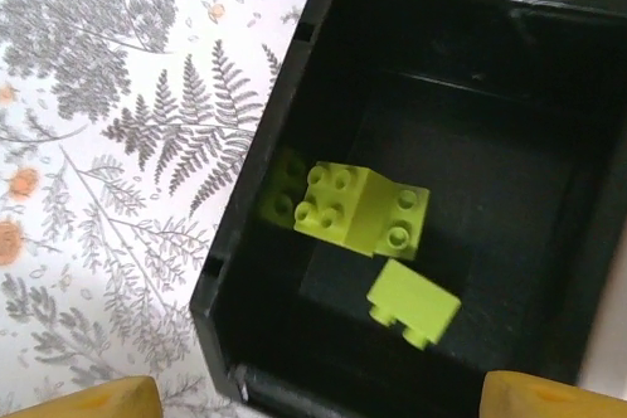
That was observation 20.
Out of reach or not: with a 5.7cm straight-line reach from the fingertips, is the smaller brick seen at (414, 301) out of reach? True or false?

true

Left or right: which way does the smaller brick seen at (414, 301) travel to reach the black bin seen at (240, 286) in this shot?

left

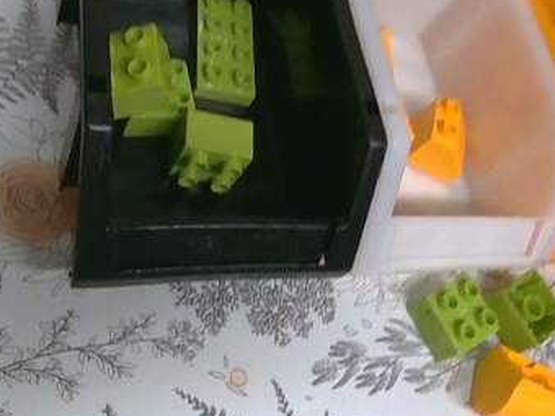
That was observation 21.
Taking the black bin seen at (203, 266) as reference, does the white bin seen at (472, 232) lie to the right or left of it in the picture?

right

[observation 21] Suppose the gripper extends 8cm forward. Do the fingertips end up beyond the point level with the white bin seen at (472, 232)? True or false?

false

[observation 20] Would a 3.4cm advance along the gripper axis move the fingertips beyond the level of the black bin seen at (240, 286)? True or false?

false

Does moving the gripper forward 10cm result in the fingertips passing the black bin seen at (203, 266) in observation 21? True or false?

false

